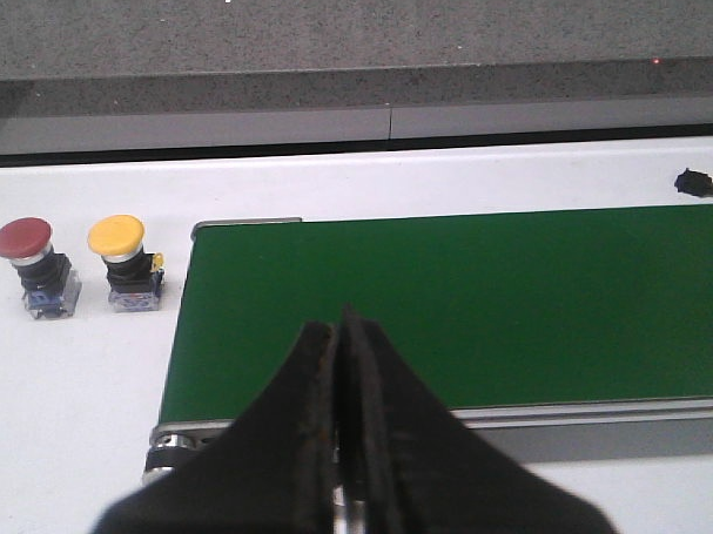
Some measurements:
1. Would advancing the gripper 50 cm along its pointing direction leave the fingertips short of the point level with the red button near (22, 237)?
No
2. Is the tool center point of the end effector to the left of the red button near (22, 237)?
No
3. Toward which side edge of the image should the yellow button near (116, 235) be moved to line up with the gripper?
Right
